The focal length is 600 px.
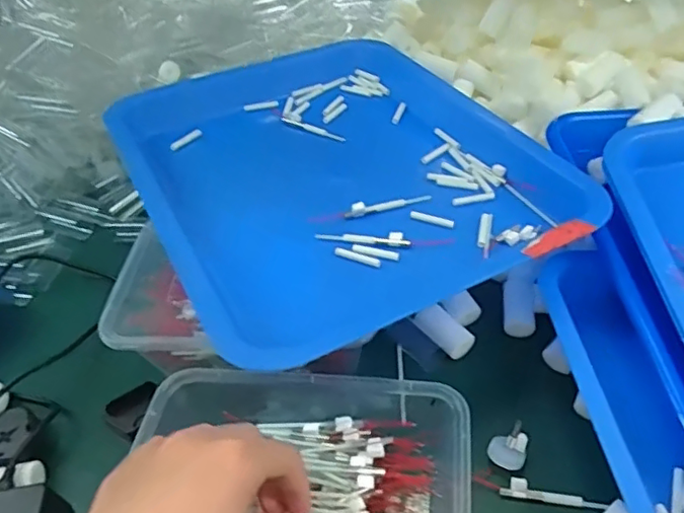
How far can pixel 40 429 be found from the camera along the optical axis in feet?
1.241

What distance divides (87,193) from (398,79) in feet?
0.986

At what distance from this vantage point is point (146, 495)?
24.1 centimetres

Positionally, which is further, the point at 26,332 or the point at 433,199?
the point at 26,332

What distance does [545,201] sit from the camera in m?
0.405

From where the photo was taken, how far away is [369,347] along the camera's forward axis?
41.7 cm

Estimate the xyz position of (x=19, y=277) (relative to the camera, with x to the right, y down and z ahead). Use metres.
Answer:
(-0.252, 0.016, 0.484)

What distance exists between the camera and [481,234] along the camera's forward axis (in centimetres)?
39.3

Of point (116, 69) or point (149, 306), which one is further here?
point (116, 69)

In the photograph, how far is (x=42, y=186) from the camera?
21.69 inches

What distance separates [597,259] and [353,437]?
191mm

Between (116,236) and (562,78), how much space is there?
0.414 m

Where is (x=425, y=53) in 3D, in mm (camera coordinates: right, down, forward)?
(78, -190, 557)

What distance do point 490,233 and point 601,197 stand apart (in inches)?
2.85

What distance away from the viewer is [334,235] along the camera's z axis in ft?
1.326

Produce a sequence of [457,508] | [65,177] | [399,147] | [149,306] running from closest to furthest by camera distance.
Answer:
[457,508], [149,306], [399,147], [65,177]

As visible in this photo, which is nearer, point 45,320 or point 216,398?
point 216,398

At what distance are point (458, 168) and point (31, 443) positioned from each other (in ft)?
1.108

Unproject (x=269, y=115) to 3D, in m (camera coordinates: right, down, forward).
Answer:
(-0.063, -0.124, 0.531)

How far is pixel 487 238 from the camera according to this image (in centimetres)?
39.0

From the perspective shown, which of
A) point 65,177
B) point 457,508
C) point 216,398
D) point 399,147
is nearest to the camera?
point 457,508

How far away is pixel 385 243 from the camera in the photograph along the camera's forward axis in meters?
0.394

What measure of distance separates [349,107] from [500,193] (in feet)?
0.577
